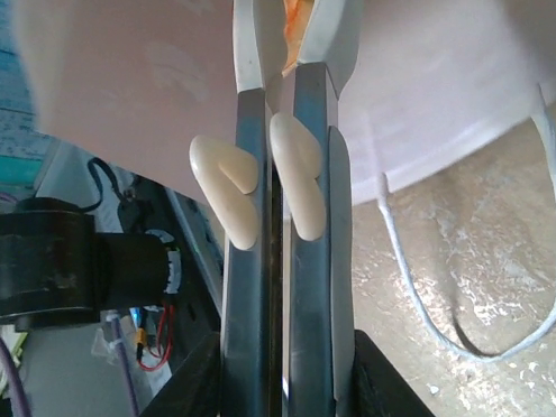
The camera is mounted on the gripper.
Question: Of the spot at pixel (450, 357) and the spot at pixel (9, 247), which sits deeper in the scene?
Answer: The spot at pixel (9, 247)

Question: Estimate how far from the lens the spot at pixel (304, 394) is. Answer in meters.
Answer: About 0.078 m

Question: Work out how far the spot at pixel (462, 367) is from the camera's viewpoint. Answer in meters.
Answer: About 0.212 m

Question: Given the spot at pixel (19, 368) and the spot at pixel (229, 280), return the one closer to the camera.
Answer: The spot at pixel (229, 280)

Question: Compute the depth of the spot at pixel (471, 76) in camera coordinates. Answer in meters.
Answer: About 0.218 m

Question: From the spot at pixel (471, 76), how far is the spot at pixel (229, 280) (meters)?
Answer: About 0.185 m

